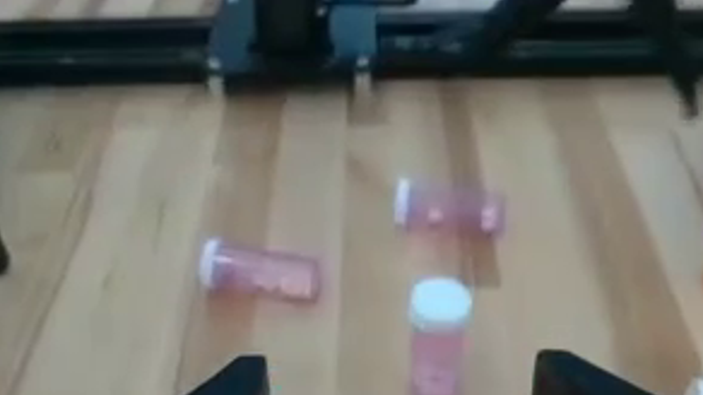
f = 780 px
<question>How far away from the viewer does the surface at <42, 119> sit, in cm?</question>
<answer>55.7cm</answer>
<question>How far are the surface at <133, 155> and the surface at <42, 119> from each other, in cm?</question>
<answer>8.9cm</answer>
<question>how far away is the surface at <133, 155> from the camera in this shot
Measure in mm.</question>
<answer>521mm</answer>
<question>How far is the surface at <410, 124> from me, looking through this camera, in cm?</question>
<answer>54.8cm</answer>
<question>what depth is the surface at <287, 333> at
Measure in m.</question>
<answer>0.398m</answer>
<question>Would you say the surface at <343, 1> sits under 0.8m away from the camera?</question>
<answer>Yes</answer>
